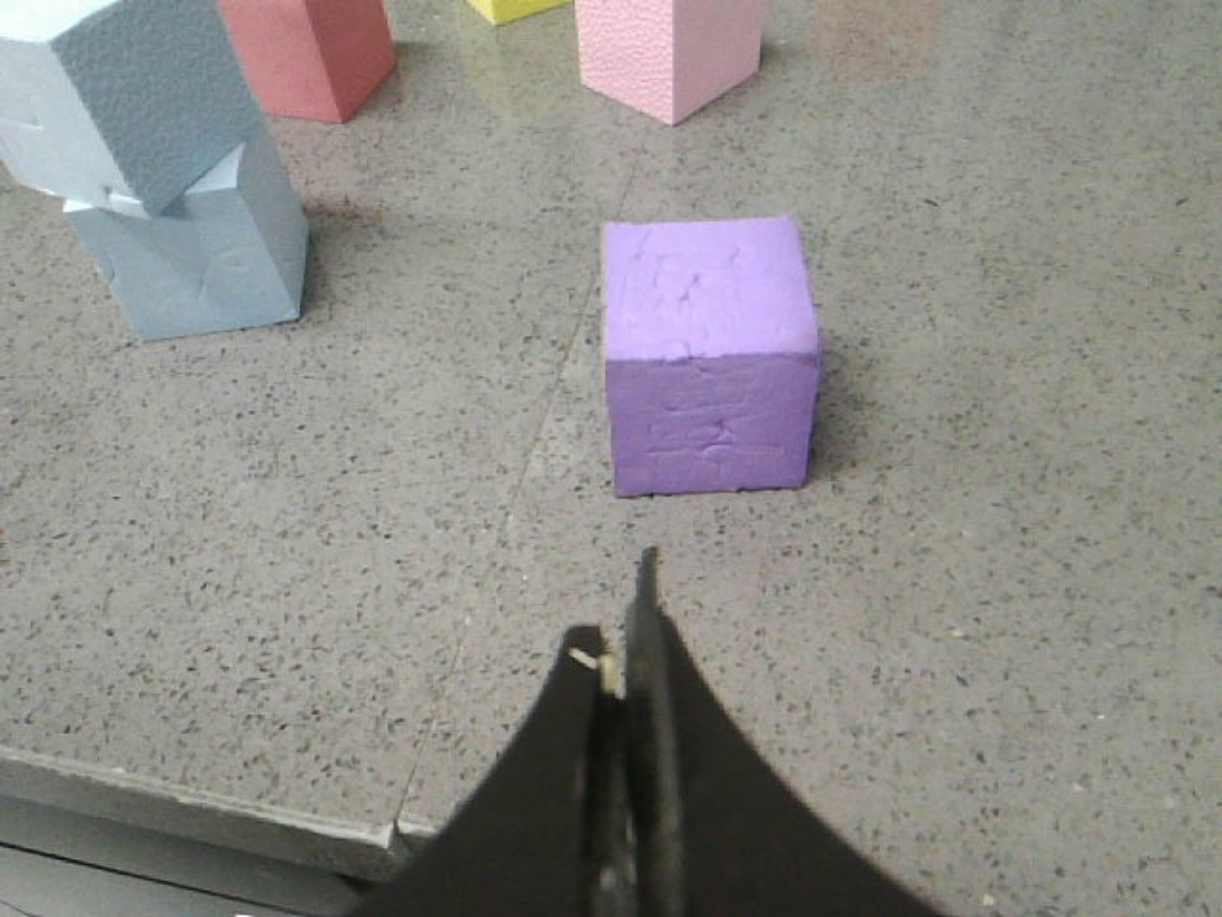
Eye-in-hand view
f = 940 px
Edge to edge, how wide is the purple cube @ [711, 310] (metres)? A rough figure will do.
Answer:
Maybe 0.06 metres.
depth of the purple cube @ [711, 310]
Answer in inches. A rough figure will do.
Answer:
Roughly 10 inches from the viewpoint.
